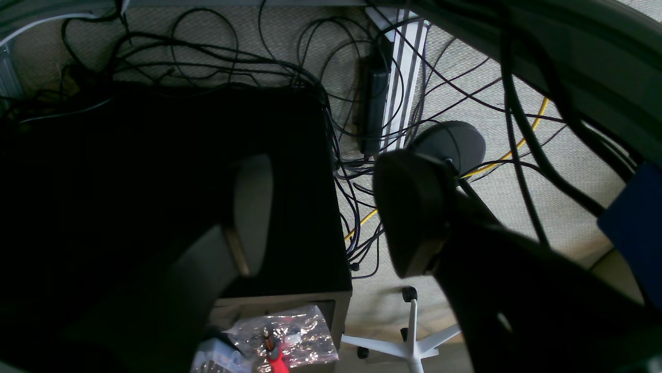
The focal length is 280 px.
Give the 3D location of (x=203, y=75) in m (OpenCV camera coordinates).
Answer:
(-0.277, -0.236, 0.582)

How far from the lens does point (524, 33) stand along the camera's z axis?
0.194 metres

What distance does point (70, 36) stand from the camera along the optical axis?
0.524 metres

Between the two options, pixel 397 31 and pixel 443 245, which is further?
pixel 397 31

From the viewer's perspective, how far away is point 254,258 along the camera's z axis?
0.295ft

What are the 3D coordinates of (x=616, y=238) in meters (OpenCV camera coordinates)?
(0.147, 0.025, 0.145)

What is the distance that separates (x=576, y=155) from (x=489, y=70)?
0.497 m

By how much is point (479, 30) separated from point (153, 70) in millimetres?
598

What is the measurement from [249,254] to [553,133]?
1009 mm

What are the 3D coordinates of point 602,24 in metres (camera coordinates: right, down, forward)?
(0.156, -0.096, 0.161)

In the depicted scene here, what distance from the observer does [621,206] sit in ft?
0.474

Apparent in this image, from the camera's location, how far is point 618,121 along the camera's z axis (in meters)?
0.155

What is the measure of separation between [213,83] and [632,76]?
631 mm

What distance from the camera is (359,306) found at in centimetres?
136.0

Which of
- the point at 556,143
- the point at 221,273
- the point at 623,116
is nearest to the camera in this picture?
the point at 221,273

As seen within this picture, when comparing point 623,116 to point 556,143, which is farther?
point 556,143

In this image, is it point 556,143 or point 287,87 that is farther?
point 556,143

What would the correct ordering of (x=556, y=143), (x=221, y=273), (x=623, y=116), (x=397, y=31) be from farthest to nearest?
(x=556, y=143), (x=397, y=31), (x=623, y=116), (x=221, y=273)

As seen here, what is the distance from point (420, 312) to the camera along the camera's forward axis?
1.393 metres

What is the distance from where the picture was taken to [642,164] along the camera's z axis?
14.2 cm

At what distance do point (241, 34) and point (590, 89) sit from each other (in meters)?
0.560

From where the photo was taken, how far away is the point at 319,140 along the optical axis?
1.424 feet

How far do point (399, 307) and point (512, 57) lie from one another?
1357 millimetres
